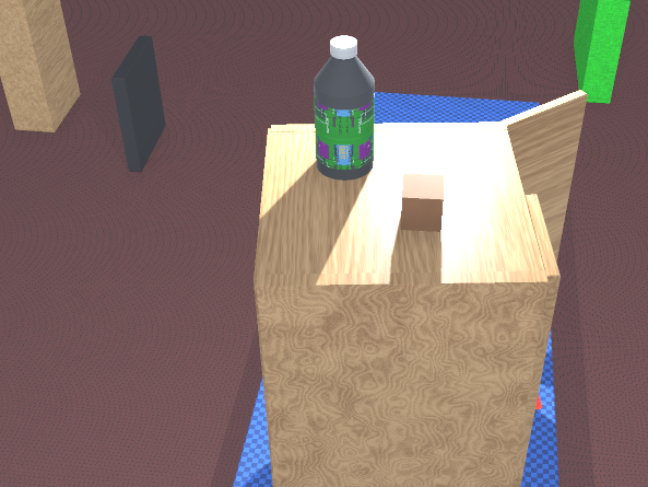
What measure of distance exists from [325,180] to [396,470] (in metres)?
0.37

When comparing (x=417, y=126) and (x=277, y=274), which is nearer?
(x=277, y=274)

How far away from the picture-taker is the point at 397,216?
1.03 metres

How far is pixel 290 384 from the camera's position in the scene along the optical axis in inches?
41.06

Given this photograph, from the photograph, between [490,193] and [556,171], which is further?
[556,171]

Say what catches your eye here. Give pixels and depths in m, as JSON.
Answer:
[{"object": "bottle", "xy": [344, 113], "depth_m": 1.026}, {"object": "cube", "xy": [422, 203], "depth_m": 0.985}]

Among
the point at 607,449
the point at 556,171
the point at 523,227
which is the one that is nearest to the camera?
the point at 523,227

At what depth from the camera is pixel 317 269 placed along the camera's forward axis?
37.96 inches

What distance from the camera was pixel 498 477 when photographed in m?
1.15

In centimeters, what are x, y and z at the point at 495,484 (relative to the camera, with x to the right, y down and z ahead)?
(21.6, 30.3, 116.2)

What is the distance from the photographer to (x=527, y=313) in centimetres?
97.0

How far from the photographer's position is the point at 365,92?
1019mm

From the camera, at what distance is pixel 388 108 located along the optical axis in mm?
2409

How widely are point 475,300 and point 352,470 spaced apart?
1.026ft

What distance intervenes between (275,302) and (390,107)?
1526 mm

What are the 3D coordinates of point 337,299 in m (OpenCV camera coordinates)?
(0.014, 0.058, 0.958)

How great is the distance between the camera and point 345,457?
1.13 meters

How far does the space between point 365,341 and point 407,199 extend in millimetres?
160
